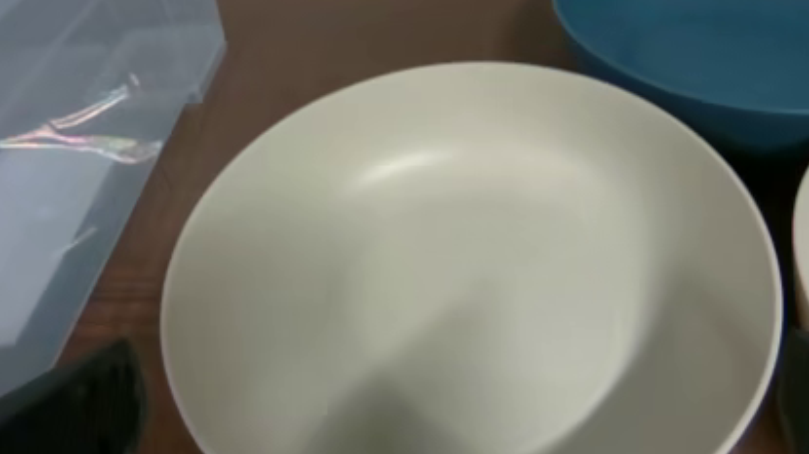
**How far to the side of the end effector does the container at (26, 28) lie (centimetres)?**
Left 14.2 cm.

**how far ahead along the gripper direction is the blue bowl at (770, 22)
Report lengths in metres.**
About 0.309 m.

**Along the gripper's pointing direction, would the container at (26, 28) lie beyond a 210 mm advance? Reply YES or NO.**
NO.

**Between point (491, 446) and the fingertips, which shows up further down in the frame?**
Point (491, 446).

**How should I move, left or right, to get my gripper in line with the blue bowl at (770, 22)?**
Right.

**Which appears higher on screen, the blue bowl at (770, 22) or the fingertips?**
The blue bowl at (770, 22).

